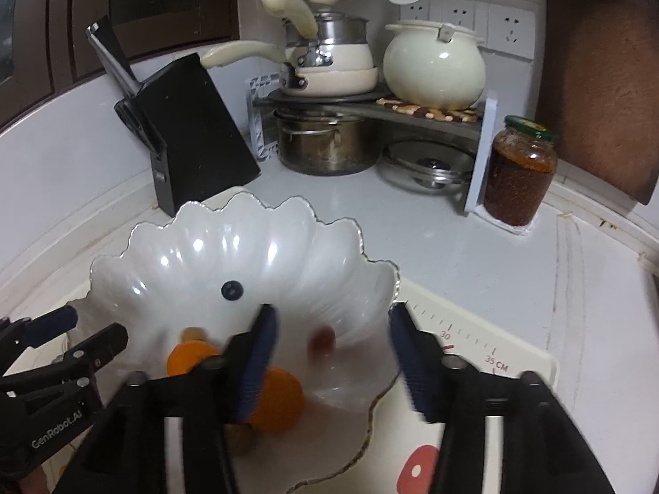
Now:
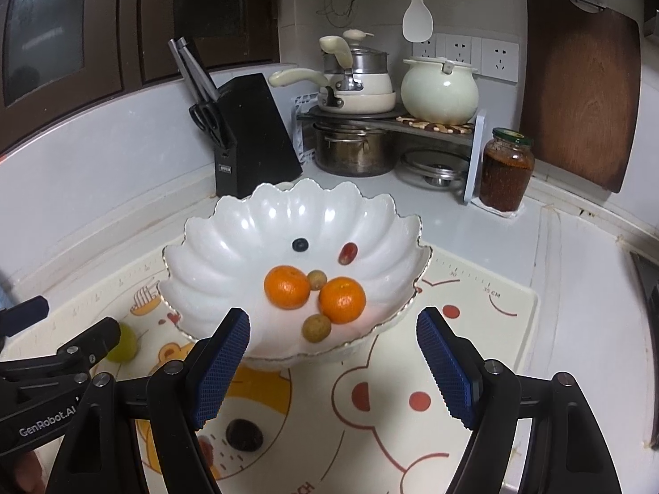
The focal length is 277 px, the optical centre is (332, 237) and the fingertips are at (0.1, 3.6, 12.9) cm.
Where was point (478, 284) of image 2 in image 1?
[480, 351]
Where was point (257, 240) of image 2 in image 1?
[180, 282]
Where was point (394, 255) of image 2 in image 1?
[358, 322]
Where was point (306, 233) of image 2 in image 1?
[243, 272]
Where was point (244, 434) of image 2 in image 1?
out of view
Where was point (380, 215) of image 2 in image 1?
[340, 252]
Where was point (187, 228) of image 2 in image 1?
[92, 271]
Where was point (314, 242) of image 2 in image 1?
[252, 285]
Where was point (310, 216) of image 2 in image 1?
[248, 248]
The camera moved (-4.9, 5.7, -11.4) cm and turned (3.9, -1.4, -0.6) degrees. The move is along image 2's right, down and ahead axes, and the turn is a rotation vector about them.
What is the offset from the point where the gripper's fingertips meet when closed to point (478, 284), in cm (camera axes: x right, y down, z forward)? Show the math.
Same point in image 1: (480, 351)
Lens distortion: too large to triangulate
Depth ≈ 30.9 cm
Right of the camera ≈ 18.3 cm
Down from the camera ≈ 6.0 cm
From the fingertips = (right, down, depth) - fingertips = (18.3, 6.0, 30.9) - (0.1, 3.6, 12.9) = (18.2, 2.4, 18.0) cm
Between the fingers? no
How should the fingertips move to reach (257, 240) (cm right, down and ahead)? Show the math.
Same point in image 1: (180, 282)
Lens distortion: too large to triangulate
Depth ≈ 37.3 cm
Right of the camera ≈ -10.4 cm
Down from the camera ≈ 0.4 cm
From the fingertips = (right, down, depth) - fingertips = (-10.4, 0.4, 37.3) - (0.1, 3.6, 12.9) = (-10.5, -3.2, 24.4) cm
Between the fingers? no
